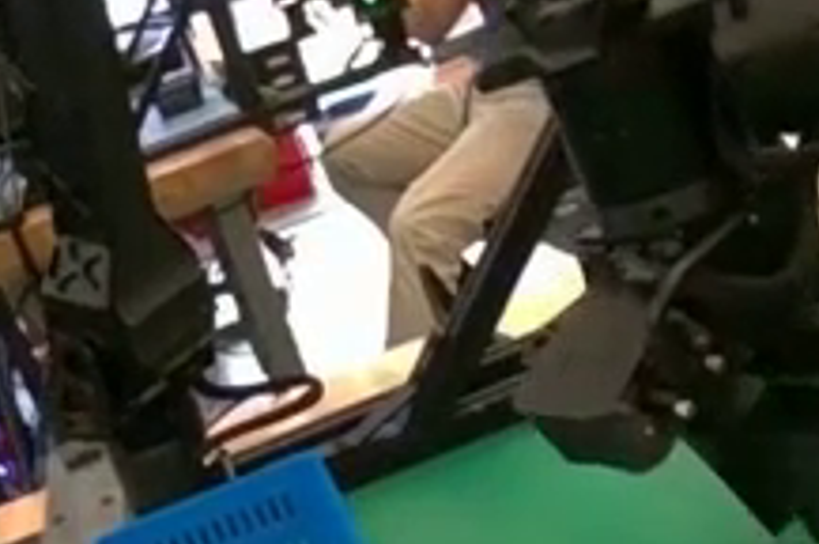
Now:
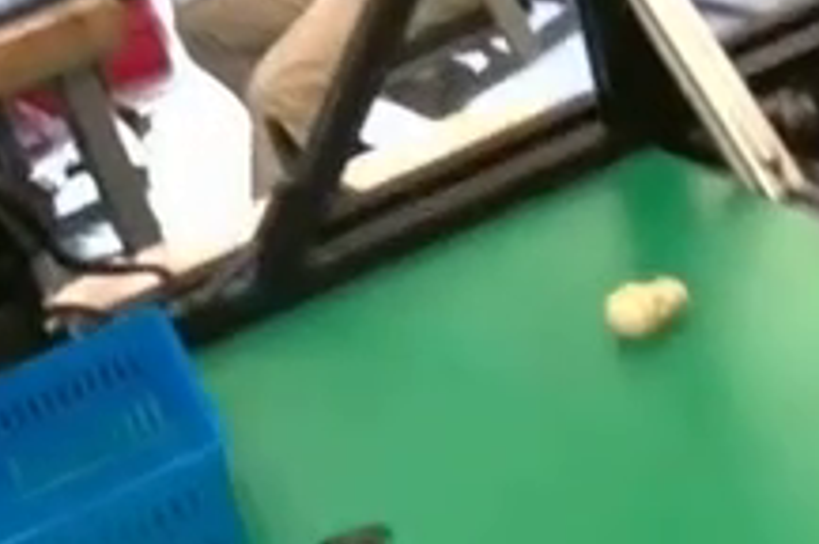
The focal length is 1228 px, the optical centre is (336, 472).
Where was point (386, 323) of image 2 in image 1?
[534, 473]
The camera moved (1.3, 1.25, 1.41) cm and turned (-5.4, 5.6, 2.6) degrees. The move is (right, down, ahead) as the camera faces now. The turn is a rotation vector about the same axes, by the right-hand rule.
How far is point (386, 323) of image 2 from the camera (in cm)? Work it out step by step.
Same point in image 1: (534, 473)
Lens distortion: small
Without the rotation = (534, 473) rotated by (5.4, -5.6, -2.6) degrees = (410, 351)
Disparity in y = 351 - 323 = 28 px
Pixels from centre = 351 - 472 = -121 px
Depth = (focal length · move down - pixels from centre · move ahead) / disparity = (1228 · 1.25 - (-121) · 1.41) / 28 = (1535 - (-170.61)) / 28 = 1705.61 / 28 = 60.9 cm
